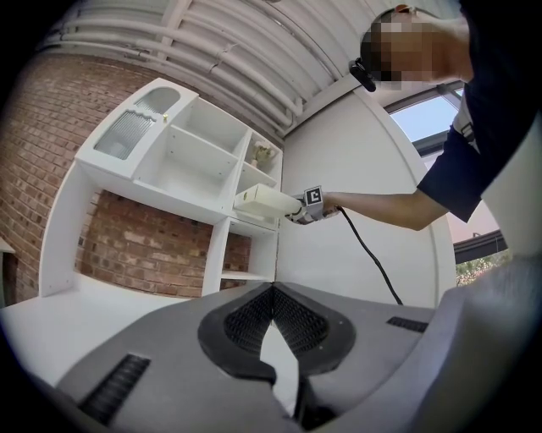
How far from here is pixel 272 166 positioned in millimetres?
960

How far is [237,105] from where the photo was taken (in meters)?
1.150

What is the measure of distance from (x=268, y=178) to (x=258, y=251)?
0.473 m

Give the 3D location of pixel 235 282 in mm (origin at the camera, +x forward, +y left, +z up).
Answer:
(786, 250, -456)

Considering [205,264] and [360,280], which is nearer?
[360,280]

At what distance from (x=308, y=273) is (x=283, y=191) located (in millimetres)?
843

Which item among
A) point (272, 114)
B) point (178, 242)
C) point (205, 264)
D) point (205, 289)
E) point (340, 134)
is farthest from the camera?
point (272, 114)

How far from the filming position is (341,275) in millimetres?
668

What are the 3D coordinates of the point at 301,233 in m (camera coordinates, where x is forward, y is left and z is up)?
(0.991, -0.229, -0.146)

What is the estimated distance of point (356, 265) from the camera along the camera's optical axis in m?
0.624

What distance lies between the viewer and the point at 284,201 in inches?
16.91

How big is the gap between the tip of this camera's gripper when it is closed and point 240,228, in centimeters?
61.3

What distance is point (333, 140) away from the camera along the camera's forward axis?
1011 millimetres

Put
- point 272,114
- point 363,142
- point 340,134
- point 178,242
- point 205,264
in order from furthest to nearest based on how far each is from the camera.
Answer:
point 272,114
point 340,134
point 363,142
point 205,264
point 178,242

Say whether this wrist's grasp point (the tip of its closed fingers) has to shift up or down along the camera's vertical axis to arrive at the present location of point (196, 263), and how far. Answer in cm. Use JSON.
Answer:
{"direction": "down", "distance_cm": 23.1}

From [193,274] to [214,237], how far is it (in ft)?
0.914

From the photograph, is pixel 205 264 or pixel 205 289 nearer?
pixel 205 289

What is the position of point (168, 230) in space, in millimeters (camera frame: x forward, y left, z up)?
(607, 591, -85)

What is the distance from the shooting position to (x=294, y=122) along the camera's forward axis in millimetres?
1345

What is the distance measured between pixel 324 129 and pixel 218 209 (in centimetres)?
131.1

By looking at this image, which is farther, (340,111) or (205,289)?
(340,111)

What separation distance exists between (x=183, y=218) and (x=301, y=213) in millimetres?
682

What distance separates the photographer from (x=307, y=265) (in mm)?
862

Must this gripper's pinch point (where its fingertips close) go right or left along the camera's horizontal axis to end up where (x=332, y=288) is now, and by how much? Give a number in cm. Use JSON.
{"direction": "right", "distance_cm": 35.6}

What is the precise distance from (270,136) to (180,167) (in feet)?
4.213

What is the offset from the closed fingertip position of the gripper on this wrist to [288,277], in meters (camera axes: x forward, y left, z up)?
(0.838, -0.114, -0.442)

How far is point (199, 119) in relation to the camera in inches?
27.27
